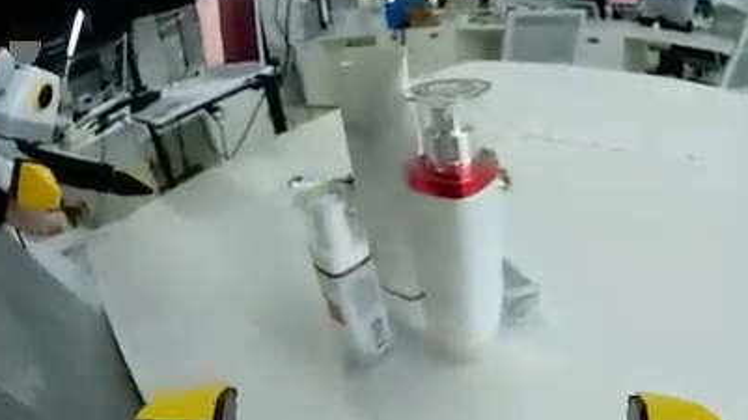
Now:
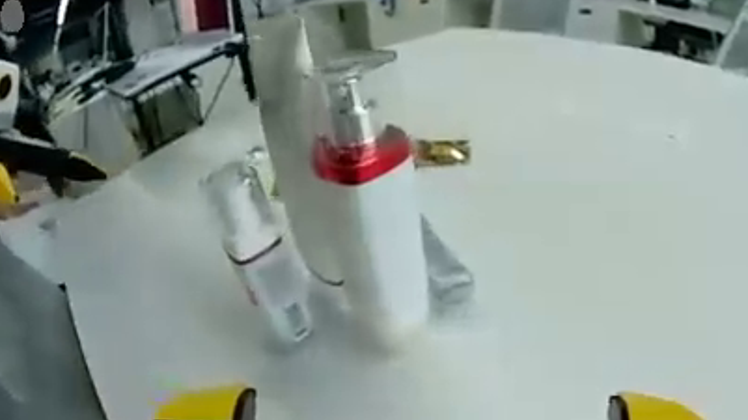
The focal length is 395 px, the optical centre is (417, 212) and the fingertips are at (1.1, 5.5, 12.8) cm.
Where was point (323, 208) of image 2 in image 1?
[415, 224]
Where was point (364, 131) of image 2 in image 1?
[462, 152]
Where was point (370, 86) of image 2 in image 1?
[465, 112]
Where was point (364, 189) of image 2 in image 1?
[463, 204]
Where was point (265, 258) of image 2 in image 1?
[357, 272]
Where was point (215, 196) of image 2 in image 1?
[309, 213]
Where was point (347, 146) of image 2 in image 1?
[448, 164]
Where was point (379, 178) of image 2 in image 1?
[476, 194]
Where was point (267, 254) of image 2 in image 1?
[359, 268]
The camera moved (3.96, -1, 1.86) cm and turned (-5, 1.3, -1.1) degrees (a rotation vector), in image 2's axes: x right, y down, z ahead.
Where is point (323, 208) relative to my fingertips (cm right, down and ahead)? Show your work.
Match in image 1: (415, 224)
Lens distortion: small
Corrected for the turn = (415, 224) rotated by (5, -1.3, 1.1) degrees = (406, 189)
Parallax in x = 406 - 323 = 83 px
Pixels from centre = 406 - 417 = -11 px
Depth = (focal length · move right - pixels from centre · move ahead) / parallax = (395 · 3.96 - (-11) · 1.86) / 83 = (1564.2 - (-20.46)) / 83 = 1584.66 / 83 = 19.1 cm
Right of the camera = (x - centre x) · depth / focal length = (323 - 417) · 19.1 / 395 = -4.5 cm
Down from the camera = (y - centre y) · depth / focal length = (208 - 212) · 19.1 / 395 = -0.2 cm
From the fingertips = (right, down, depth) - fingertips = (-4.5, -0.2, 19.1) - (1.1, 5.5, 12.8) = (-5.6, -5.7, 6.3) cm
Between the fingers? no
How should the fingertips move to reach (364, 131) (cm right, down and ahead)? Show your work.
Match in image 1: (462, 152)
Lens distortion: small
Corrected for the turn = (462, 152) rotated by (5, -1.3, 1.1) degrees = (455, 117)
Parallax in x = 455 - 364 = 91 px
Pixels from centre = 455 - 417 = 38 px
Depth = (focal length · move right - pixels from centre · move ahead) / parallax = (395 · 3.96 - 38 · 1.86) / 91 = (1564.2 - 70.68) / 91 = 1493.52 / 91 = 16.4 cm
Right of the camera = (x - centre x) · depth / focal length = (364 - 417) · 16.4 / 395 = -2.2 cm
Down from the camera = (y - centre y) · depth / focal length = (131 - 212) · 16.4 / 395 = -3.4 cm
From the fingertips = (right, down, depth) - fingertips = (-2.2, -3.4, 16.4) - (1.1, 5.5, 12.8) = (-3.3, -8.9, 3.6) cm
Between the fingers? no
